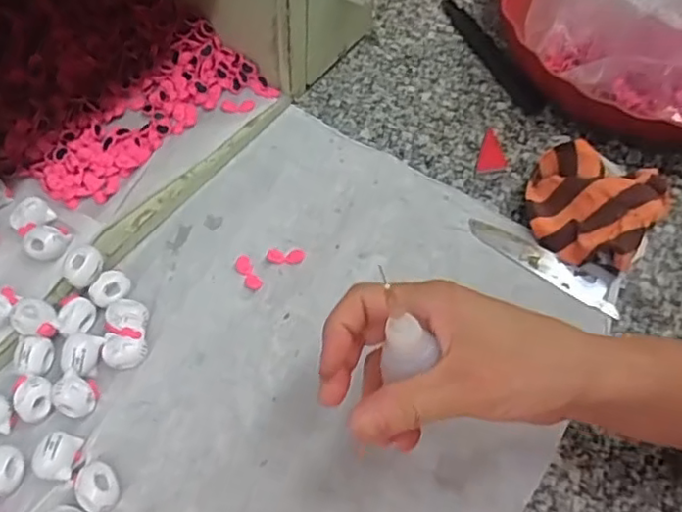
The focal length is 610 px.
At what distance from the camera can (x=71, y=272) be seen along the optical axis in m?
0.36

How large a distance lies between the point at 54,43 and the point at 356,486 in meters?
0.38

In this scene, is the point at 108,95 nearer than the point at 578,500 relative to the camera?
No

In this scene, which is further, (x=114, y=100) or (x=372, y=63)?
(x=372, y=63)

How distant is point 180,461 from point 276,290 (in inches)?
4.71

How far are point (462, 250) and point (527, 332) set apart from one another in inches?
5.57

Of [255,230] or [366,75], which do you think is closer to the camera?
[255,230]

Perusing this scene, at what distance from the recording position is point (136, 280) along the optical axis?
38.7 cm

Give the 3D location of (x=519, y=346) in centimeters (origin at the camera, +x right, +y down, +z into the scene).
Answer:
(7.7, 4.0, 27.4)

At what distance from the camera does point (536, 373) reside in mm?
268

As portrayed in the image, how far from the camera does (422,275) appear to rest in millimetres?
403

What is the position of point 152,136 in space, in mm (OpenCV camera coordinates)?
(-132, -84, 418)

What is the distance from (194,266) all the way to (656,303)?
0.971 ft

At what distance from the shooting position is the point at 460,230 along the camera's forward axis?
0.42m

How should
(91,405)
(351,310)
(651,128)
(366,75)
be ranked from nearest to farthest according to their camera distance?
(351,310)
(91,405)
(651,128)
(366,75)

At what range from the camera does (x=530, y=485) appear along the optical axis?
0.34 m

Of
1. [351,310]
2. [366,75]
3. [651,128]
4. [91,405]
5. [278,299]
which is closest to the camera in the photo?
[351,310]

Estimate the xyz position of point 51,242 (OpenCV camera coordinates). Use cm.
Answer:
(-17.7, -0.8, 35.8)

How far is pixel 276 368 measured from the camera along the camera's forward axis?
1.197ft

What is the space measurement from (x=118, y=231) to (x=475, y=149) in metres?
0.26

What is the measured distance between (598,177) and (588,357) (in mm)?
178

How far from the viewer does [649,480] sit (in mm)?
351

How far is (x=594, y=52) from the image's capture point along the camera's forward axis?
1.594 feet
